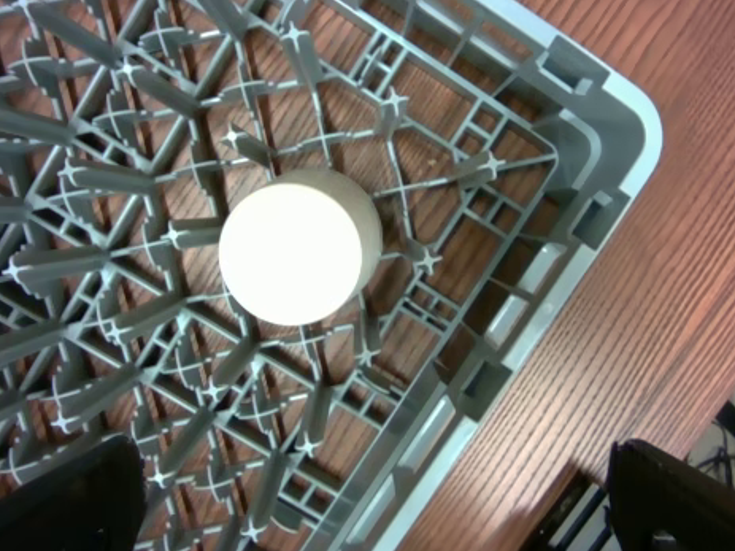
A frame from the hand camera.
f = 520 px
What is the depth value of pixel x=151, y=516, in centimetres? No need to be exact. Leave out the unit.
34
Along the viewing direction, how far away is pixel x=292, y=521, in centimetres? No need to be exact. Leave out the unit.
34
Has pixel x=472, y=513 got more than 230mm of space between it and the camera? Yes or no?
Yes
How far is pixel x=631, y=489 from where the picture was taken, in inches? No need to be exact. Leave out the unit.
3
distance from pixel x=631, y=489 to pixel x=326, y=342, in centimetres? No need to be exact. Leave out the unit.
26
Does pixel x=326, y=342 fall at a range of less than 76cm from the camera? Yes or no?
Yes
